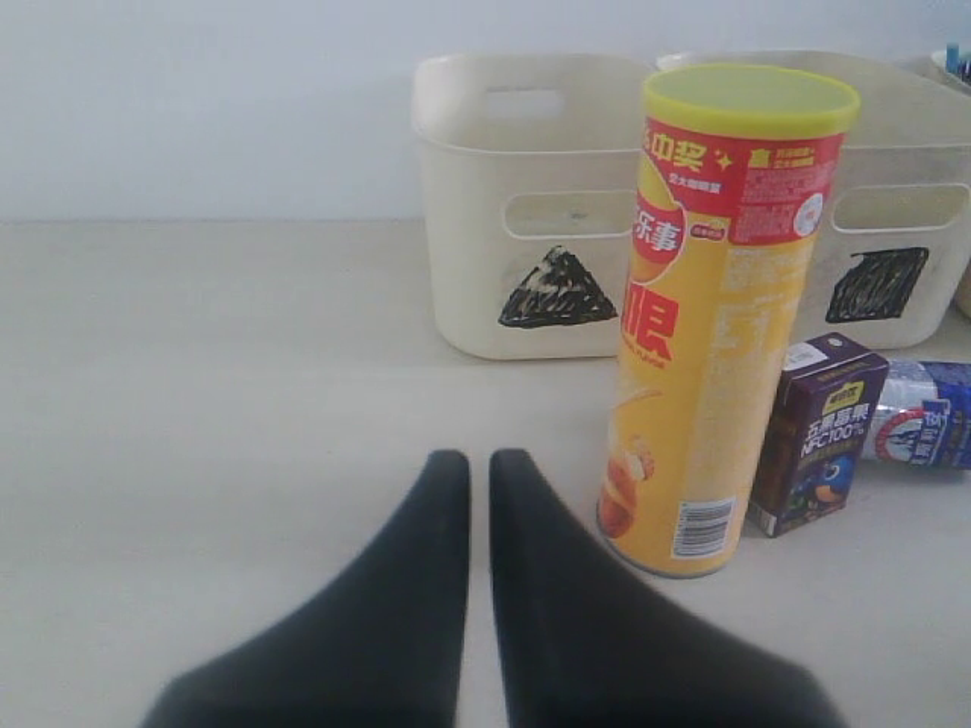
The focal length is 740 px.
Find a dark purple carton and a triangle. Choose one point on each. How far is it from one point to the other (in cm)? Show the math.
Dark purple carton: at (827, 395), depth ≈ 31.0 cm
Triangle: at (557, 294), depth ≈ 45.2 cm
Gap in the image plane ≈ 10.8 cm
Depth gap = 45.2 − 31.0 = 14.2 cm
Total distance = √(gap in the image plane² + depth gap²) = √(10.8² + 14.2²) = 17.8 cm
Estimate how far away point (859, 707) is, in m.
0.285
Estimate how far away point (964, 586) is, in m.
0.333
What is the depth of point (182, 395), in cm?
45.4
